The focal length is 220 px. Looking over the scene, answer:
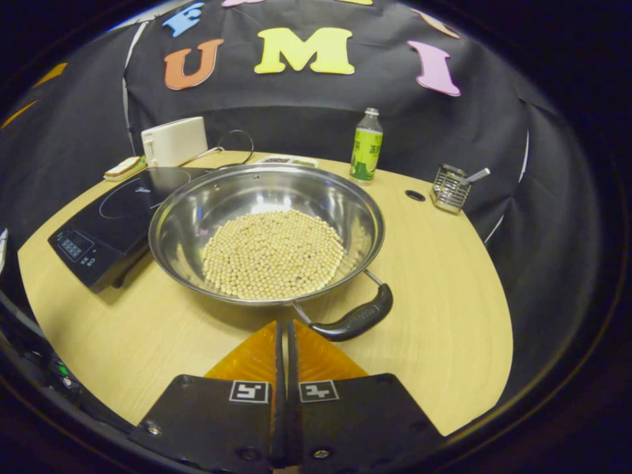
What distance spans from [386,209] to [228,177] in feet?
1.009

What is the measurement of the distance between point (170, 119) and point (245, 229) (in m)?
0.871

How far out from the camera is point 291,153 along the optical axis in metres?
0.758

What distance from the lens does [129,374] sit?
98 millimetres

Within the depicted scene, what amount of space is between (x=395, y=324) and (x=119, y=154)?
1236 millimetres

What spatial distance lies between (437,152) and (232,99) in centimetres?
80.5

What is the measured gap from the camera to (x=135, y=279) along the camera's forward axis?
0.194 m

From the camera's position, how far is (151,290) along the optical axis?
0.189 meters

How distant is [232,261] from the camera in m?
0.237

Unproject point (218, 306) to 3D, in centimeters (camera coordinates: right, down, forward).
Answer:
(-10.0, 8.4, 19.4)

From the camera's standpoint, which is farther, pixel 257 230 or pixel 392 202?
pixel 392 202

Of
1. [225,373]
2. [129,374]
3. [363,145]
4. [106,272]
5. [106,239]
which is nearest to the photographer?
[225,373]

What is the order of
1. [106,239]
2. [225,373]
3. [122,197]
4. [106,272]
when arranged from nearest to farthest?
[225,373] → [106,272] → [106,239] → [122,197]

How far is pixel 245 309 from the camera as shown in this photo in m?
0.198

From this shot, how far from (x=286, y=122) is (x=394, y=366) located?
825 mm

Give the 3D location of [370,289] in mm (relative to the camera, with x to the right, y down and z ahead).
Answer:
(67, 70, 244)

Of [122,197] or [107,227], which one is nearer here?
[107,227]

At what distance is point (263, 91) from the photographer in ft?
1.932

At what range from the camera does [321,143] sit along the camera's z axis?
0.718 m

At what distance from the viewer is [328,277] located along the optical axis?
234 mm

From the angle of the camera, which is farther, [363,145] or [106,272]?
[363,145]

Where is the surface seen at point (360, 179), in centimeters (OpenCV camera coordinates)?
(11.2, -15.8, 49.4)

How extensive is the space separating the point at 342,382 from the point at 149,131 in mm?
695
